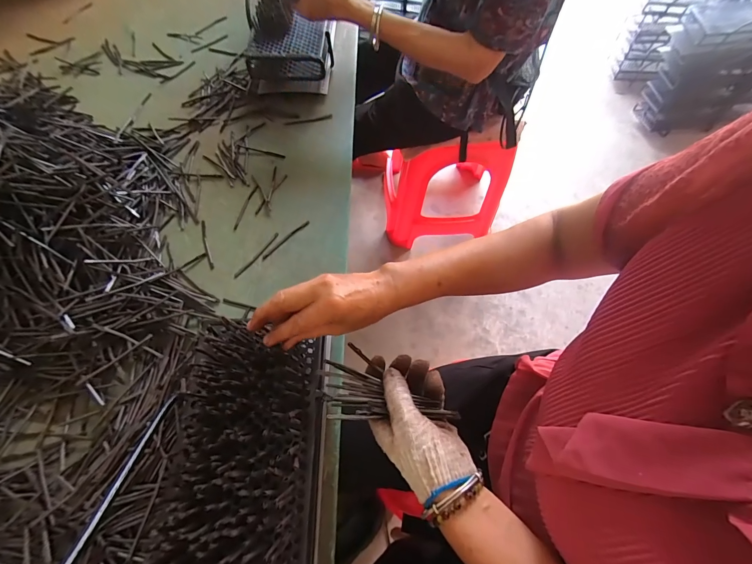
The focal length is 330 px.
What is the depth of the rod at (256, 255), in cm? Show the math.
Edge pixels: (278, 233), (234, 278)
True size ≈ 10.1 cm
Size in the image = √((278 − 234)² + (278 − 233)²) = 63 px
Distance = focal length × true size / size in the image = 330 × 10.1 / 63 = 52.9 cm
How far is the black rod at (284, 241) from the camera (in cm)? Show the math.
Edge pixels: (261, 259), (309, 221)
True size ≈ 9.9 cm
Size in the image = √((309 − 261)² + (259 − 221)²) = 61 px
Distance = focal length × true size / size in the image = 330 × 9.9 / 61 = 53.6 cm
